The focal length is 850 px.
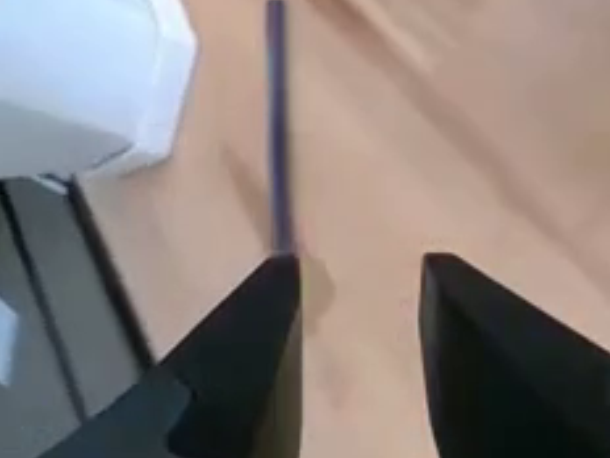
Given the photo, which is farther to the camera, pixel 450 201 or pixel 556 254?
pixel 450 201

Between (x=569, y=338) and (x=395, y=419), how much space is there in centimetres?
26.4

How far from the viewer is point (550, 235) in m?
0.288

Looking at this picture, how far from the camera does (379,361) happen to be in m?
0.347

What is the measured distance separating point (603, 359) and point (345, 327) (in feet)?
0.936

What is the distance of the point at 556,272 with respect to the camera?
28.5 centimetres

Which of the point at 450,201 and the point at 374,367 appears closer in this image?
the point at 450,201

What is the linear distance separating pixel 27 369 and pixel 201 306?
2557mm

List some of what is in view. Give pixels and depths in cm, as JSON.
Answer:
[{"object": "pencil", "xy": [282, 130], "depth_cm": 40.1}]

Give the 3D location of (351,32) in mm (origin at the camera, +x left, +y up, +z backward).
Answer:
(-20, 86, -367)

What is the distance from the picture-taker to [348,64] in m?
0.368

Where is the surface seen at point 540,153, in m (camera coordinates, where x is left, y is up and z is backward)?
(-0.080, 0.026, -0.291)

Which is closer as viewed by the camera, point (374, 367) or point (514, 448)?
point (514, 448)

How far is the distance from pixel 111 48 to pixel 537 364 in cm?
38.8

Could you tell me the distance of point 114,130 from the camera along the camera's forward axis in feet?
1.478

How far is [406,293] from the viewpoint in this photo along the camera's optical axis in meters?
0.337

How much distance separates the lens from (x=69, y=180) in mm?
581

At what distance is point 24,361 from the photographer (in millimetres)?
2847
